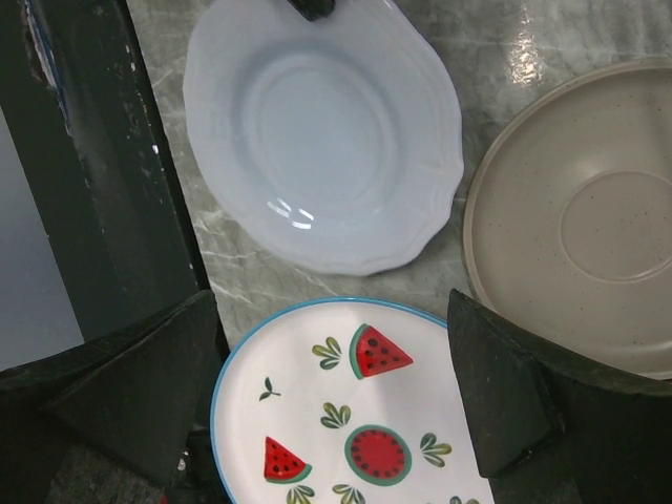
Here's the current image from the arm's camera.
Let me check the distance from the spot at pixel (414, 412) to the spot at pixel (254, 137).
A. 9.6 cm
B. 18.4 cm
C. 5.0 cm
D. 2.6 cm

B. 18.4 cm

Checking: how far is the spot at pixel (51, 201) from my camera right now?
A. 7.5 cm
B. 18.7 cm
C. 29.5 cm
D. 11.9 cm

C. 29.5 cm

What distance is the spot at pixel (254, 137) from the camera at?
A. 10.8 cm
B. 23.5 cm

B. 23.5 cm

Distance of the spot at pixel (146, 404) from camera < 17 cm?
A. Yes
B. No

A. Yes

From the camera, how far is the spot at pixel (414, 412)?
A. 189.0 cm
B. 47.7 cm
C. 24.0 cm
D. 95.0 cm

C. 24.0 cm

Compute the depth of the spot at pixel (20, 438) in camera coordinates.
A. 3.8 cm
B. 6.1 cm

B. 6.1 cm

